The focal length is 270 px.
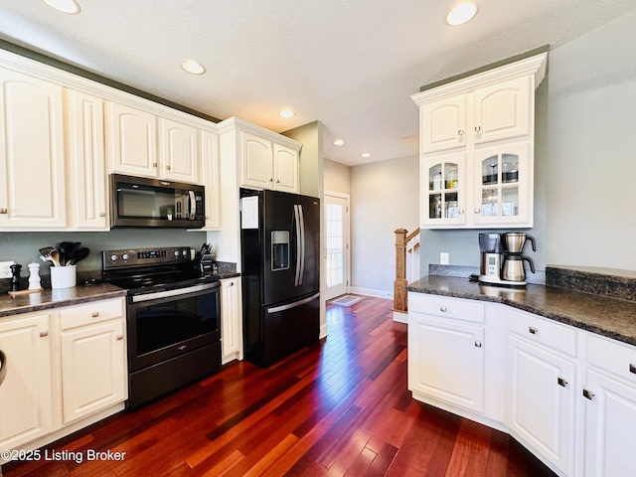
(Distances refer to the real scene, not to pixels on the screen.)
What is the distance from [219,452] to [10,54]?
283 centimetres

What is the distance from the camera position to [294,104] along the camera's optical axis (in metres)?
2.84

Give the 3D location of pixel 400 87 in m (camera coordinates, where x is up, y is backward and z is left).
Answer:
(1.41, -2.50, -0.78)

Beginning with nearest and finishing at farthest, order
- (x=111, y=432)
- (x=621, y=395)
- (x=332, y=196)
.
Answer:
(x=621, y=395) < (x=111, y=432) < (x=332, y=196)

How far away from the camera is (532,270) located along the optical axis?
6.64ft

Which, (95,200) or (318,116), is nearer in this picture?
(95,200)

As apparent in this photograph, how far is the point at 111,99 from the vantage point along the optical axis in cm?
213

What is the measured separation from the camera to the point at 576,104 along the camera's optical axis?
2451 mm

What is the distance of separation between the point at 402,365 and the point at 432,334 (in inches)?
35.3

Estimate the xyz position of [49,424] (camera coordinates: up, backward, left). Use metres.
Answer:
(-1.15, -1.65, 1.66)

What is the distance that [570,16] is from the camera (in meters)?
1.63

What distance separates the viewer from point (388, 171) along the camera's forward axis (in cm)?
511

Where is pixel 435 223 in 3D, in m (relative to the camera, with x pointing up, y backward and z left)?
(0.13, -2.30, -1.02)

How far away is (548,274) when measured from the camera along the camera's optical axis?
203cm

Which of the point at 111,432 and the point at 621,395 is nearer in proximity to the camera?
the point at 621,395

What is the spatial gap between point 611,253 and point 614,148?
3.06 ft

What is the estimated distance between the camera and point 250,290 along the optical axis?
271 centimetres

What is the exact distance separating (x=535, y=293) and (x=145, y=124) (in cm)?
331

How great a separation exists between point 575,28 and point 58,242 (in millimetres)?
4028

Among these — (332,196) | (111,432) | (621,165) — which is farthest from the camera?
(332,196)

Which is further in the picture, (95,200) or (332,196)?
(332,196)

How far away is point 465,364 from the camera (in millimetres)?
1853

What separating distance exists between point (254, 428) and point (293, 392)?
0.48 m
